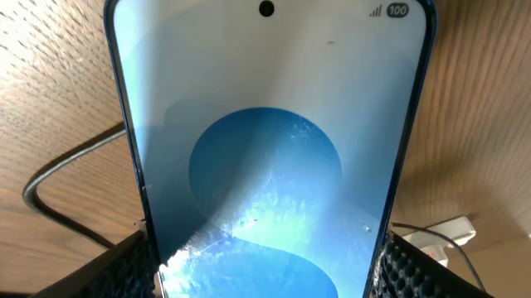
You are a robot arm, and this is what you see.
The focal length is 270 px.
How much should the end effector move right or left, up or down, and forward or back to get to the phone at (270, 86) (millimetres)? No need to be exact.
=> right: 2, up: 57 and back: 6
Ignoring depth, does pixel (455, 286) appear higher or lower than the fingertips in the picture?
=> lower
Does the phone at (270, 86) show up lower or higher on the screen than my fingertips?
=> higher
